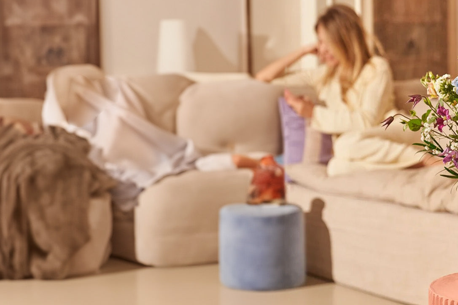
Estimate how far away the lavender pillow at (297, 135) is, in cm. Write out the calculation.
Edge pixels: (283, 97), (283, 165)
Actual span ≈ 30.1 cm
Apparent span = 165 - 97 = 68 px
Focal length ≈ 860 px
Depth = focal length × actual span / apparent span = 860 × 30.1 / 68 = 380.7 cm
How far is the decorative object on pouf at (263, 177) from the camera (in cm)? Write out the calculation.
Edge pixels: (266, 155), (266, 203)
Actual span ≈ 19.6 cm
Apparent span = 203 - 155 = 48 px
Depth = focal length × actual span / apparent span = 860 × 19.6 / 48 = 351.2 cm
